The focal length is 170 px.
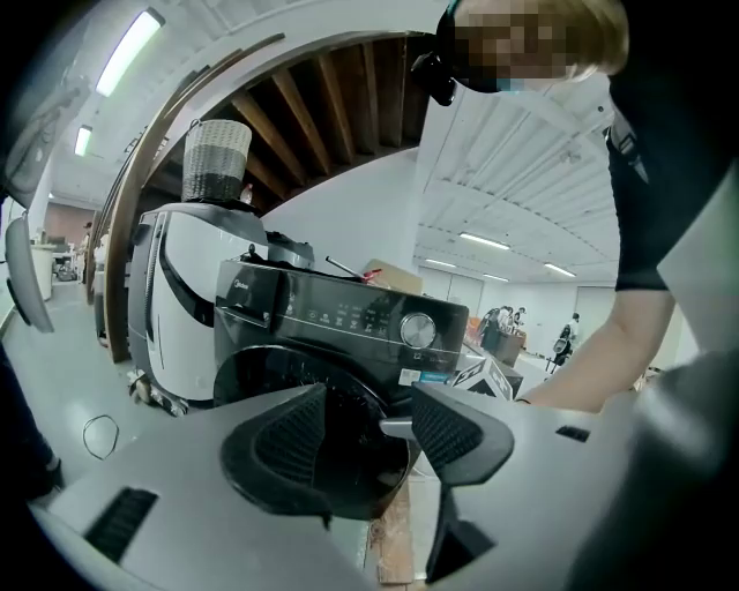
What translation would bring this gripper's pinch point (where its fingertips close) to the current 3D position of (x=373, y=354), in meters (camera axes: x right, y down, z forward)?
(-0.001, 0.057, 0.210)

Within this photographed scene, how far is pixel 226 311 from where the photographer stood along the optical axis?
1.166ft

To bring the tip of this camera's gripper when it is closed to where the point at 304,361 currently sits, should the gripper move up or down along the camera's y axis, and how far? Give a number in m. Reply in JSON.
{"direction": "down", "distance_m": 0.076}

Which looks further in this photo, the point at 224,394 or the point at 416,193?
the point at 416,193

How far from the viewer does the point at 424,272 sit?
231.77 inches

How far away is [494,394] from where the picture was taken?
0.552 feet

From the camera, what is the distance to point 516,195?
1.941 metres

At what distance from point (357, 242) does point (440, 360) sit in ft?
5.294

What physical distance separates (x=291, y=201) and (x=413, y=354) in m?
2.020

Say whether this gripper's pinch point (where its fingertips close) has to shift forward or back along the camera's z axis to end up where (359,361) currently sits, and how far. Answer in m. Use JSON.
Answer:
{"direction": "forward", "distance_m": 0.213}

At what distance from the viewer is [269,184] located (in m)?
1.373

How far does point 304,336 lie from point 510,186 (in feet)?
10.002

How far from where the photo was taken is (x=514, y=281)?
5.365m

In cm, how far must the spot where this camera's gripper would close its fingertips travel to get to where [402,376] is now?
24.0

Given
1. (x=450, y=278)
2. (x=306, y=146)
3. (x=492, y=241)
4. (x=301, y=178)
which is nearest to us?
(x=306, y=146)

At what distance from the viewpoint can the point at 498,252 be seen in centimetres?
398.3

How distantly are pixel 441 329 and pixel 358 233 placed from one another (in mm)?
1616

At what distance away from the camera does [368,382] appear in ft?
1.062

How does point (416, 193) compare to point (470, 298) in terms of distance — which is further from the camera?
point (470, 298)

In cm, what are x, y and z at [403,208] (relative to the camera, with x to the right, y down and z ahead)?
(36.2, -94.6, 172.8)

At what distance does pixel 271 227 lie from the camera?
172.1 centimetres

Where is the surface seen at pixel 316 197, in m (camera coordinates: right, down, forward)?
(-0.561, -1.058, 1.678)

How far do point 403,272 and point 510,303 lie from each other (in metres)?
6.120

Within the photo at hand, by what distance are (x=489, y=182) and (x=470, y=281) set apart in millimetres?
4613

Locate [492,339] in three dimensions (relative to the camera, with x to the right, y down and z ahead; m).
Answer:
(3.040, 1.070, 3.744)

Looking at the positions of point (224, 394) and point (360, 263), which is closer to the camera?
point (224, 394)

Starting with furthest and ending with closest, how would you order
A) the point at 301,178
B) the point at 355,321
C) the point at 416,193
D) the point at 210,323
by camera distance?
the point at 416,193
the point at 301,178
the point at 210,323
the point at 355,321
